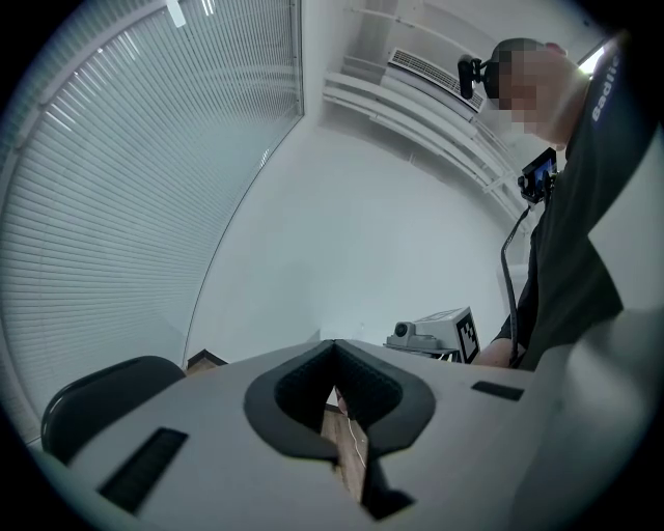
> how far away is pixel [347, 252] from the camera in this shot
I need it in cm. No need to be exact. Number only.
129
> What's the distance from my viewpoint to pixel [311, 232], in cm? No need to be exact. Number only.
127
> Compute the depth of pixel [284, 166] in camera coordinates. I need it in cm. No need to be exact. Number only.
127
